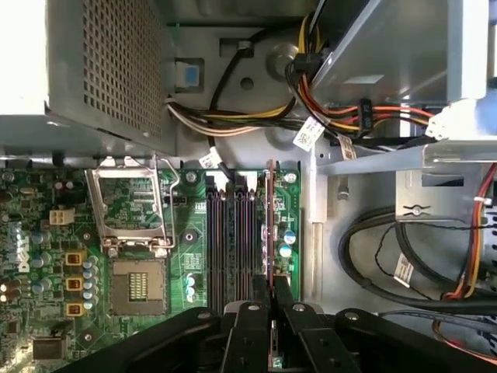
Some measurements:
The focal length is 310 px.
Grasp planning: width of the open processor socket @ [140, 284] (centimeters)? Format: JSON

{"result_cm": 3.9}

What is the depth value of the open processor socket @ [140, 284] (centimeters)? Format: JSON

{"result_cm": 22.4}

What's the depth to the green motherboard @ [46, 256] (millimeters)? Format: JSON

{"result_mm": 222}

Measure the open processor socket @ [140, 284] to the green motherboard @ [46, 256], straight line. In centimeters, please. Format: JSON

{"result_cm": 7.1}

